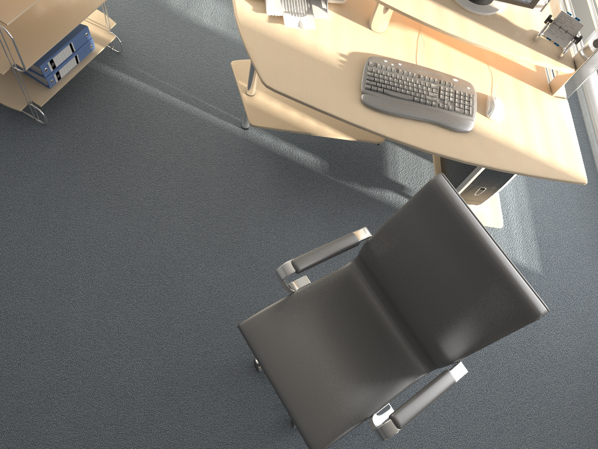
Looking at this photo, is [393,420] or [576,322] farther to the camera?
[576,322]

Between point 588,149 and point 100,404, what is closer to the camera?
point 100,404

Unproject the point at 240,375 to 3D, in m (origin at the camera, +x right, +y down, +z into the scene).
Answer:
(-0.25, 0.64, 2.19)

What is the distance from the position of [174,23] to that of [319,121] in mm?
1127

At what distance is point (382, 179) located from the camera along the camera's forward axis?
2.75 metres

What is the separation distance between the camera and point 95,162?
2.48m

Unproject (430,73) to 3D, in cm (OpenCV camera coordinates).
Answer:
(53, -61, 209)

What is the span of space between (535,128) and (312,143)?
1.11 meters

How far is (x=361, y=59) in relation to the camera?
2.08 metres

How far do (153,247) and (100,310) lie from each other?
35cm

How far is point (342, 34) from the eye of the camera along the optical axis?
2124mm

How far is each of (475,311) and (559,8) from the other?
148cm

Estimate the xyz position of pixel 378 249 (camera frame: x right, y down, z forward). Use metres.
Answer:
(0.27, 0.09, 1.73)

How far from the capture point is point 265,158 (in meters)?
2.67

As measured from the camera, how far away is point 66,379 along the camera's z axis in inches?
81.1

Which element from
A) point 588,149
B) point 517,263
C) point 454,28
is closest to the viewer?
point 454,28

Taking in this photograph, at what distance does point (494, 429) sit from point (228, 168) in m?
1.73

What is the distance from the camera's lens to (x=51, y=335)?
2.12m

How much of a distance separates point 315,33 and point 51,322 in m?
1.61

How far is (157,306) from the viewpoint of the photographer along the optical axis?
225 centimetres

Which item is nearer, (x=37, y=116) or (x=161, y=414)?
(x=161, y=414)

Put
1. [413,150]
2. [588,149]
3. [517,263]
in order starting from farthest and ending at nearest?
[588,149] → [413,150] → [517,263]

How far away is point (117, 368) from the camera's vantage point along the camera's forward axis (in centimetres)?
211
